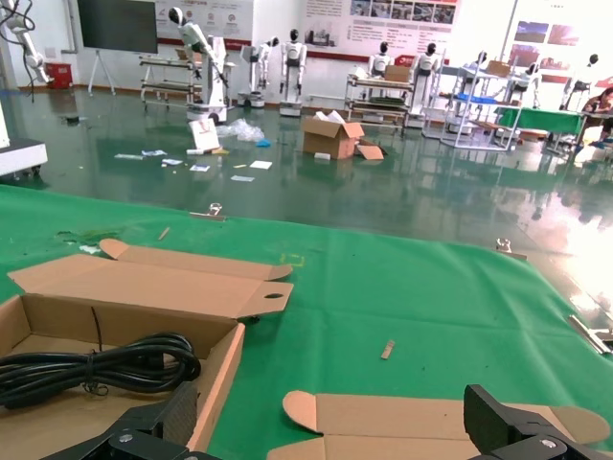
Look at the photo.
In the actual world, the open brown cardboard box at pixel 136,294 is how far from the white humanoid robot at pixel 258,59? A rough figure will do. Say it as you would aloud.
five hundred seventy-eight centimetres
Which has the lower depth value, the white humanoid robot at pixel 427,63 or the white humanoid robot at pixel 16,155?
the white humanoid robot at pixel 16,155
